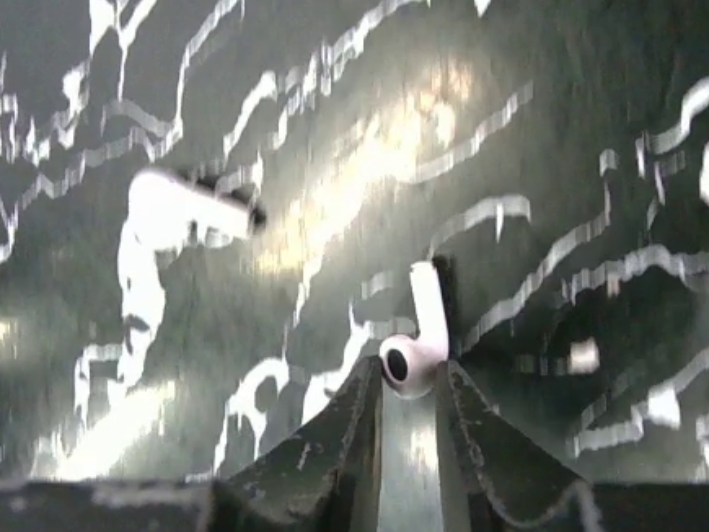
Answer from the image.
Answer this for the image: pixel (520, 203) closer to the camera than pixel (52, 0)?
yes

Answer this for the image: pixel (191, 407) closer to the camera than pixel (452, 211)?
no

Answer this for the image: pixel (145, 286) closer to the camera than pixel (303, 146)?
no

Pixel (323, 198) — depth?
~0.161m

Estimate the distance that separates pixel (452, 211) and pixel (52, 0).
~0.122m

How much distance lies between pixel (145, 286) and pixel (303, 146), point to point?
~0.063m

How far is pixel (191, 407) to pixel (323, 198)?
~0.075m

